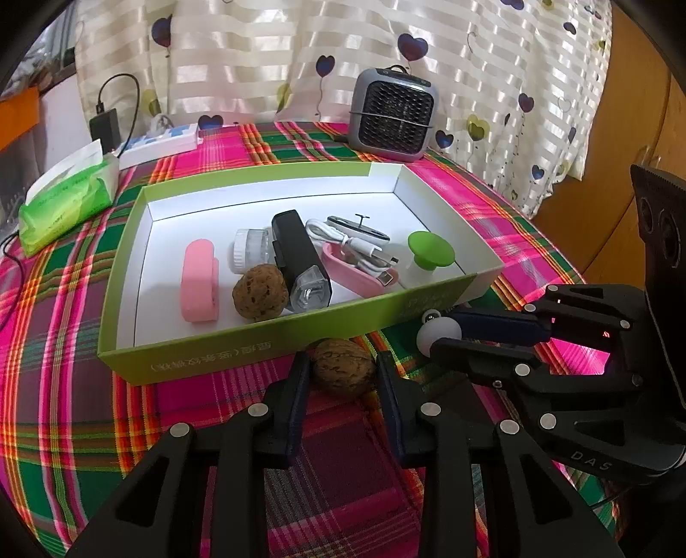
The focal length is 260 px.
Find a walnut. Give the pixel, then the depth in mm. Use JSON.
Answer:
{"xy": [342, 369], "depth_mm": 107}

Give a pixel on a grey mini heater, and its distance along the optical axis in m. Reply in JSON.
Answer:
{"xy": [392, 114], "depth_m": 0.294}

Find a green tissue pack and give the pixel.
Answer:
(64,202)

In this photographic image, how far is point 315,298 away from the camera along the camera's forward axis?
138 mm

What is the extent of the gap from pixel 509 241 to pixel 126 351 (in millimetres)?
345

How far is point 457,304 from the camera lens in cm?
17.3

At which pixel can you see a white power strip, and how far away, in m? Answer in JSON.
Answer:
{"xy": [159, 144], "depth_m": 0.256}

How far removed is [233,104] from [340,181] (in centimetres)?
31.6

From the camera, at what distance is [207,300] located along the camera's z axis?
0.391 feet

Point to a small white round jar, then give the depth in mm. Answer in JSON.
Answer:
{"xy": [251, 256], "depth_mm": 143}

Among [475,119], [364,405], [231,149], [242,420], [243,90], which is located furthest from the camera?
[475,119]

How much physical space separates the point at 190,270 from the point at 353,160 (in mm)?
273

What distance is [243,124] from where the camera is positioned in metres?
0.387

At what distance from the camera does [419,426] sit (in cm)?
7.3

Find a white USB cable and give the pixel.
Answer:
(356, 249)

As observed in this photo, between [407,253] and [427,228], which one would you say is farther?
[427,228]

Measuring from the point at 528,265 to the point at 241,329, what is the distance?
280mm

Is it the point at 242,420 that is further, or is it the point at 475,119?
the point at 475,119

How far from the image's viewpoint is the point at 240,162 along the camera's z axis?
27.4 centimetres

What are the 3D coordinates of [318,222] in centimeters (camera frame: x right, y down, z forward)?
(-1.5, -4.2, 16.0)

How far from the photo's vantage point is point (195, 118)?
33.2 cm

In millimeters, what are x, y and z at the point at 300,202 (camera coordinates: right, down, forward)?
(-38, -78, 220)

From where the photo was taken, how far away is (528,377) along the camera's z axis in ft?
0.277
